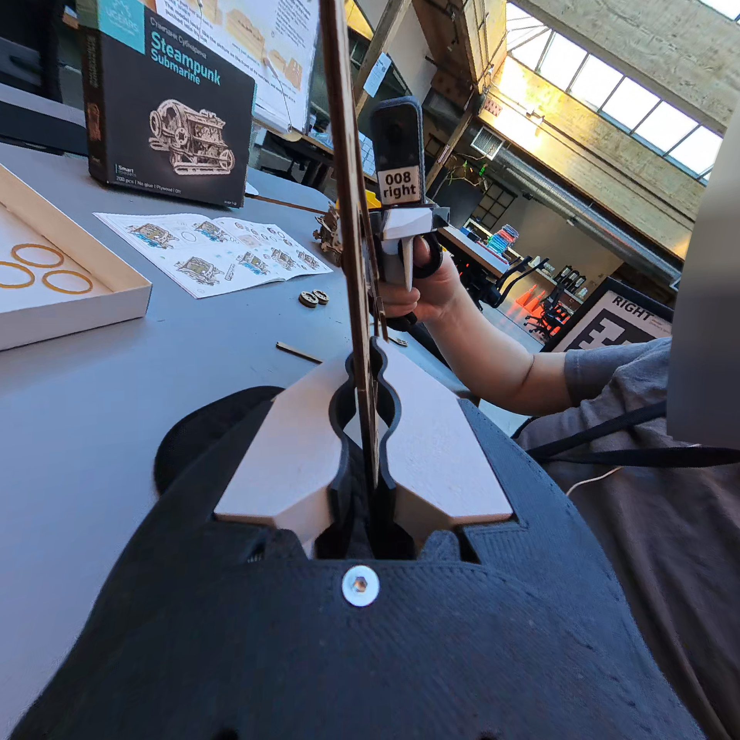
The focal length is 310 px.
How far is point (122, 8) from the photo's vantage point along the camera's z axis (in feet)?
0.980

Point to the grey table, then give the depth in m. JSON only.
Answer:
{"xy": [200, 380], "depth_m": 0.241}

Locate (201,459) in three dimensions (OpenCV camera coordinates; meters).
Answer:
(-0.042, 0.022, 0.077)

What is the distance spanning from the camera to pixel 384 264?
272 millimetres

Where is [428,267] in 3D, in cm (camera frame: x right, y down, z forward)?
(4.9, -8.6, 26.1)

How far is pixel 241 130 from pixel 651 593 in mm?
677

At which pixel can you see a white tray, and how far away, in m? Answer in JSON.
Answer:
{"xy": [72, 320], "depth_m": 0.202}

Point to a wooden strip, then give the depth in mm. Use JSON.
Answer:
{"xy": [298, 352], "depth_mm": 331}

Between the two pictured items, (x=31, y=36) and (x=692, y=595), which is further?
(x=31, y=36)

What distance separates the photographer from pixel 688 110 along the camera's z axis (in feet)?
9.587

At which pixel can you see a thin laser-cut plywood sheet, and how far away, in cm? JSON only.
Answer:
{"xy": [344, 160], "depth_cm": 7.1}

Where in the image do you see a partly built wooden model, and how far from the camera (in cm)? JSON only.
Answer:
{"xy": [328, 236], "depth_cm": 59.9}

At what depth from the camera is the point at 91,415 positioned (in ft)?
0.598

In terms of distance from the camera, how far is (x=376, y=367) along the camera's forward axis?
0.398 ft

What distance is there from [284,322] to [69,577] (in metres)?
0.275

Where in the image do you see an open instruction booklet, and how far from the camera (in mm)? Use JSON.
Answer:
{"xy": [216, 250], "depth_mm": 387}

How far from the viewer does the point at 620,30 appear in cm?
287.6

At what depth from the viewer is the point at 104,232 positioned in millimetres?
303

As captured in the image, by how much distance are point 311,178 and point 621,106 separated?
200.10 inches

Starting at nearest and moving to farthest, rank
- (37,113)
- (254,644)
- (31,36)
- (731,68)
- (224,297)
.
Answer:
(254,644), (224,297), (37,113), (31,36), (731,68)

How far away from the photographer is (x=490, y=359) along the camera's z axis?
411mm

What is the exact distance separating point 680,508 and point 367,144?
3.717 metres

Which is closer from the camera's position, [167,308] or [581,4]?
[167,308]
